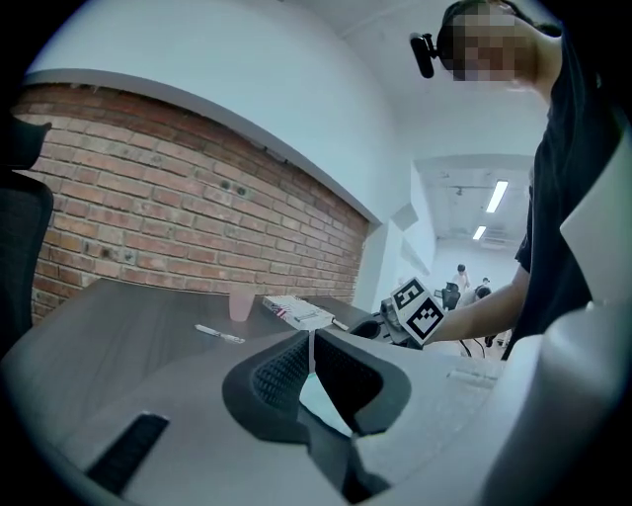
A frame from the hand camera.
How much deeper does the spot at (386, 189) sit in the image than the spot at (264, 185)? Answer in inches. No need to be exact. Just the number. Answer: 22
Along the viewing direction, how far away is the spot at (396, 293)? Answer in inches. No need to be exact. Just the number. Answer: 10
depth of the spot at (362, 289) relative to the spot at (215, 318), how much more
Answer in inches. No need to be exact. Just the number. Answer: 34
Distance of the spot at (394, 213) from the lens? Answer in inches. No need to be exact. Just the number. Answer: 46
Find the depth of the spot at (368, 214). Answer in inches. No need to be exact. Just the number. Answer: 44
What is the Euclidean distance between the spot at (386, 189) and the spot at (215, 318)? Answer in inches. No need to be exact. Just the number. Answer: 57
